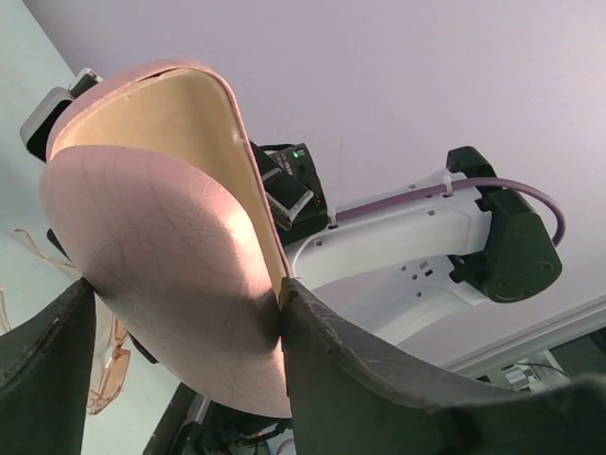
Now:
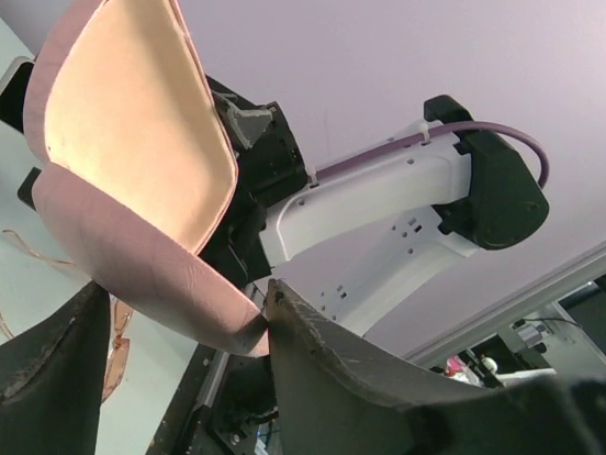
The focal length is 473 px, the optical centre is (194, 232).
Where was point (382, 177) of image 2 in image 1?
[402, 220]
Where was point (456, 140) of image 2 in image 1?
[478, 195]
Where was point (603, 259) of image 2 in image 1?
[599, 314]
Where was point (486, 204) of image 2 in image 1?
[501, 260]
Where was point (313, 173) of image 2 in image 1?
[333, 214]
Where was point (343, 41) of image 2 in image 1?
[366, 71]
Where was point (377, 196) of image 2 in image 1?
[394, 238]
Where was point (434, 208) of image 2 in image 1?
[448, 257]
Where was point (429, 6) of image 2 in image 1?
[456, 46]
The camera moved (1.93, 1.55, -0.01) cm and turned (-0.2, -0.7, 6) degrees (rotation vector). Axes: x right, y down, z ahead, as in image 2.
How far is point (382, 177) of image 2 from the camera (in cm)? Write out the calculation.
In image 1: (402, 220)
Lens distortion: small
Without the rotation = (402, 220) rotated by (0.2, 0.7, -6) degrees = (406, 196)
Disparity in x = 406 - 382 = 24 px
Pixels from centre = 406 - 194 = 212 px
Depth = (focal length * move right - pixels from centre * move ahead) / disparity = (473 * 1.93 - 212 * (-0.01)) / 24 = (912.89 - (-2.12)) / 24 = 915.01 / 24 = 38.1 cm
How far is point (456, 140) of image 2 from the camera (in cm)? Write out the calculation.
In image 1: (478, 195)
Lens distortion: small
Without the rotation = (478, 195) rotated by (0.2, 0.7, -6) degrees = (480, 163)
Disparity in x = 480 - 456 = 24 px
Pixels from centre = 480 - 194 = 286 px
Depth = (focal length * move right - pixels from centre * move ahead) / disparity = (473 * 1.93 - 286 * (-0.01)) / 24 = (912.89 - (-2.86)) / 24 = 915.75 / 24 = 38.2 cm
